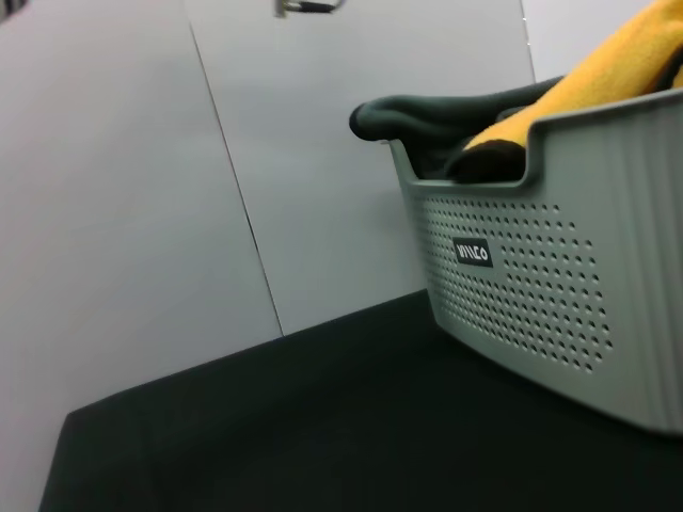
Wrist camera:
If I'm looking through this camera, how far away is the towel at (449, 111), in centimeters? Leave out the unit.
55.5

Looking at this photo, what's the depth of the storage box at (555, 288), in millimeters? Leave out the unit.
404

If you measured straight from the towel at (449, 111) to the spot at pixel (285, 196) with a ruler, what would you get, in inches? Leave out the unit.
9.3

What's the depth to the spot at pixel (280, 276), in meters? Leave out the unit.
0.732

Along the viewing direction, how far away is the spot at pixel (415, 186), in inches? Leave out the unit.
21.5

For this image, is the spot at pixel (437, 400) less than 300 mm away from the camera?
no

